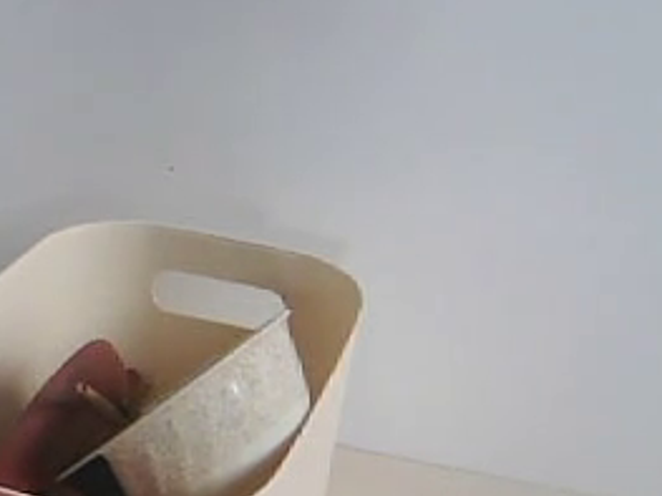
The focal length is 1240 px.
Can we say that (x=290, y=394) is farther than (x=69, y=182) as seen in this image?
No

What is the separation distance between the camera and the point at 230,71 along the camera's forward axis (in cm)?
66.4

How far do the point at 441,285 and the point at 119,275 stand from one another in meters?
0.178

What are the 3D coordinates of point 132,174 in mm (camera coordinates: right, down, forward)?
(-113, -42, 704)

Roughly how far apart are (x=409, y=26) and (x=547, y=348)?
0.194 metres

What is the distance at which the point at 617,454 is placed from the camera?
720mm

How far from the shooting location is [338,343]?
628mm

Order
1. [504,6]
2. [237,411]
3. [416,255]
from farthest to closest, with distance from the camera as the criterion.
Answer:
1. [416,255]
2. [504,6]
3. [237,411]

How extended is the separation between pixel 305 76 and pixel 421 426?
0.221m

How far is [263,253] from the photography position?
0.664m

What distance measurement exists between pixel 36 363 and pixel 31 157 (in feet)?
0.447

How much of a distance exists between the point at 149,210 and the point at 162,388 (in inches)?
4.08

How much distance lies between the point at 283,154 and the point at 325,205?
1.44 inches

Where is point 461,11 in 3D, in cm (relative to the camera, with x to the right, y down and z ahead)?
(6.2, -11.4, 62.5)

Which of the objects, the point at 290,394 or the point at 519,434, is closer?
the point at 290,394

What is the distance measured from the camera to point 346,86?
0.654 m

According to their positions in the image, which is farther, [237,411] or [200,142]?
[200,142]

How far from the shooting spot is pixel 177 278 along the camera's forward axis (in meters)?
0.692

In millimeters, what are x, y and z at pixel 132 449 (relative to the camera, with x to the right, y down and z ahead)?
(-78, 80, 483)

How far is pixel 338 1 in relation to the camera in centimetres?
63.5

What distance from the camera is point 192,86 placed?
67.2 centimetres

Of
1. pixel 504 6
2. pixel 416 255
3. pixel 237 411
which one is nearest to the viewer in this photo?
pixel 237 411

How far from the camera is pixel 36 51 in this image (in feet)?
2.237
